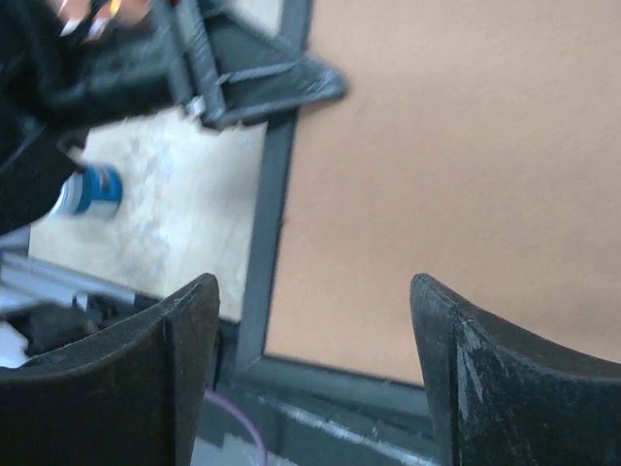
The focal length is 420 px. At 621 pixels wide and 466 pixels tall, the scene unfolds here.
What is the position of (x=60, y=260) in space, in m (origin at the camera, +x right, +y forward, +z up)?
(-0.326, 0.553, -0.036)

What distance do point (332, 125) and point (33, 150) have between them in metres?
0.18

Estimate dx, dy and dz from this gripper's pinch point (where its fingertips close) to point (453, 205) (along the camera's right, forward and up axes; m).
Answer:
(0.085, 0.104, 0.034)

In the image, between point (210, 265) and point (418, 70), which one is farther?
point (210, 265)

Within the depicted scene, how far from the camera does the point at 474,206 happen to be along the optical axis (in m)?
0.25

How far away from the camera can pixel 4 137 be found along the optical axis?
9.66 inches

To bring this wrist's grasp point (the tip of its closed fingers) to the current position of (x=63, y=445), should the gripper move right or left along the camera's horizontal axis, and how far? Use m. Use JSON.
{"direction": "left", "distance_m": 0.037}

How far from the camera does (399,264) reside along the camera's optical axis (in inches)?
10.49

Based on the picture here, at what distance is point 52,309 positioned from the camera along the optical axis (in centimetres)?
38.0

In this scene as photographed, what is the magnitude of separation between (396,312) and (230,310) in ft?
0.70

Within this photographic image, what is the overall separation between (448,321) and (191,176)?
0.39 m

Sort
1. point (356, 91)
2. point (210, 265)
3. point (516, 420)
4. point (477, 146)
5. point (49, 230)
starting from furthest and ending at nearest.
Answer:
point (49, 230), point (210, 265), point (356, 91), point (477, 146), point (516, 420)

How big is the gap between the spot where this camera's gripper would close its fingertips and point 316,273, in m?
0.14

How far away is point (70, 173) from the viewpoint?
0.28 m

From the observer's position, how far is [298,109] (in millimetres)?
289

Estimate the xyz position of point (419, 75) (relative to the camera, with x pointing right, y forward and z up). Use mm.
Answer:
(68, 261, 98)

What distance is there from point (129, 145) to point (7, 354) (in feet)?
0.85

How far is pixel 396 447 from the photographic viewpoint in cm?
34.7

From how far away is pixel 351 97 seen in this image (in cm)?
27.6

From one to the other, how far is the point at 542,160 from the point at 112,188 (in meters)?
0.44

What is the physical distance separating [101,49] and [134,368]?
9.79 inches

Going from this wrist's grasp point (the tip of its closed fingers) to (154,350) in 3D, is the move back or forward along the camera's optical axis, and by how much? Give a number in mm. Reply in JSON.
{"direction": "back", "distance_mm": 59}

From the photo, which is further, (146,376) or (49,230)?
(49,230)

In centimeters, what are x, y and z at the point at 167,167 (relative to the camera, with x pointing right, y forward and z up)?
(-15.7, 46.8, 7.2)

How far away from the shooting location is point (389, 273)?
269mm

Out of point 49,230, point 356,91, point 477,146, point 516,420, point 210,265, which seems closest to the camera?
point 516,420

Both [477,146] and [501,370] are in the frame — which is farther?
[477,146]
